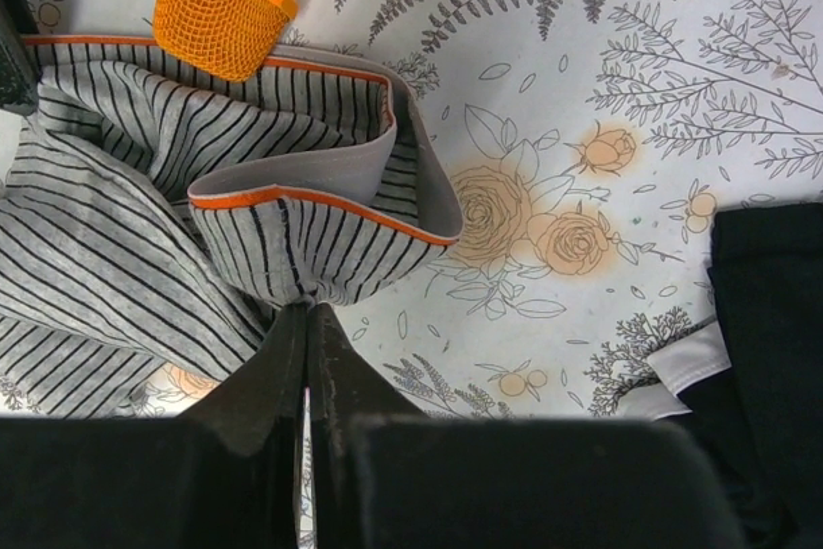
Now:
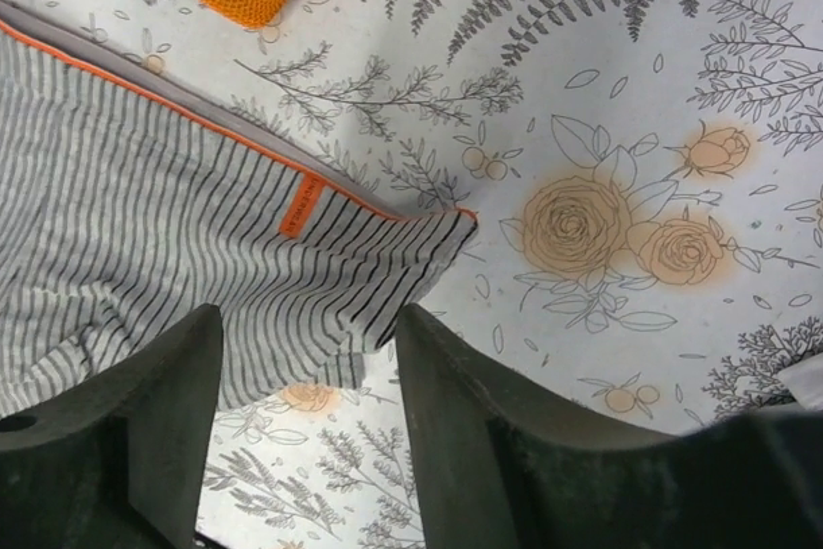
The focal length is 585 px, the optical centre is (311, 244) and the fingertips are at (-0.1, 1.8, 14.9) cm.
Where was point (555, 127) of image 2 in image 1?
[468, 116]
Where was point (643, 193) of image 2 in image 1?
[543, 186]
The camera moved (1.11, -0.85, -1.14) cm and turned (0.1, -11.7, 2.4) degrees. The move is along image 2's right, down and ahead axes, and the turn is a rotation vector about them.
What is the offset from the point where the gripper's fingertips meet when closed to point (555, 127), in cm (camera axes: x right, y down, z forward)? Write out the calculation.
Match in image 1: (468, 116)
Lens distortion: small
With the camera's turn undone = (468, 116) rotated by (-0.1, 11.7, -2.4) degrees = (599, 97)
Disparity in x = 599 - 555 = 44 px
Pixels from centre = 599 - 311 = 288 px
Depth = (focal length * move right - pixels from centre * move ahead) / disparity = (585 * 1.11 - 288 * (-1.14)) / 44 = (649.35 - (-328.32)) / 44 = 977.67 / 44 = 22.2 cm
Right of the camera = (x - centre x) * depth / focal length = (555 - 311) * 22.2 / 585 = 9.3 cm
Down from the camera = (y - centre y) * depth / focal length = (127 - 244) * 22.2 / 585 = -4.4 cm
Offset = (right, down, depth) - fingertips = (9.3, -4.4, 22.2) - (-0.1, 1.8, 14.9) = (9.4, -6.2, 7.3) cm
Between the fingers? no
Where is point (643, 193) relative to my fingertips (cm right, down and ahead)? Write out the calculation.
Match in image 1: (543, 186)
Lens distortion: small
With the camera's turn undone = (543, 186) rotated by (-0.1, 11.7, -2.4) degrees = (693, 167)
Disparity in x = 693 - 643 = 50 px
Pixels from centre = 693 - 311 = 382 px
Depth = (focal length * move right - pixels from centre * move ahead) / disparity = (585 * 1.11 - 382 * (-1.14)) / 50 = (649.35 - (-435.48)) / 50 = 1084.83 / 50 = 21.7 cm
Right of the camera = (x - centre x) * depth / focal length = (643 - 311) * 21.7 / 585 = 12.3 cm
Down from the camera = (y - centre y) * depth / focal length = (193 - 244) * 21.7 / 585 = -1.9 cm
Offset = (right, down, depth) - fingertips = (12.3, -1.9, 21.7) - (-0.1, 1.8, 14.9) = (12.4, -3.7, 6.8) cm
Between the fingers? no
